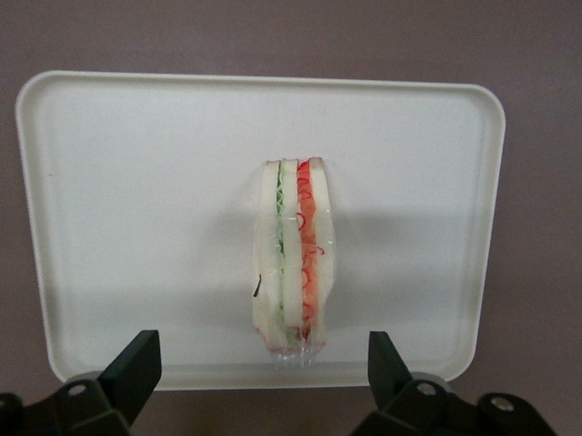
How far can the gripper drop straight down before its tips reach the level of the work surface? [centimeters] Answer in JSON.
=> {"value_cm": 14.1}
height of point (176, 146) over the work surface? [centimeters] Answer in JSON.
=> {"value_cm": 0.0}
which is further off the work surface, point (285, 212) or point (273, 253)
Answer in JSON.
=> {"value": "point (273, 253)"}
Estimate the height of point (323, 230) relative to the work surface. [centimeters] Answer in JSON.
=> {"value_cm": 5.2}
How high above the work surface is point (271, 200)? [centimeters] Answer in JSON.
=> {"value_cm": 3.1}
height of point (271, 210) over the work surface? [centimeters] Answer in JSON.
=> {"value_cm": 3.7}
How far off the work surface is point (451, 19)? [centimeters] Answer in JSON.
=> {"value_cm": 0.0}
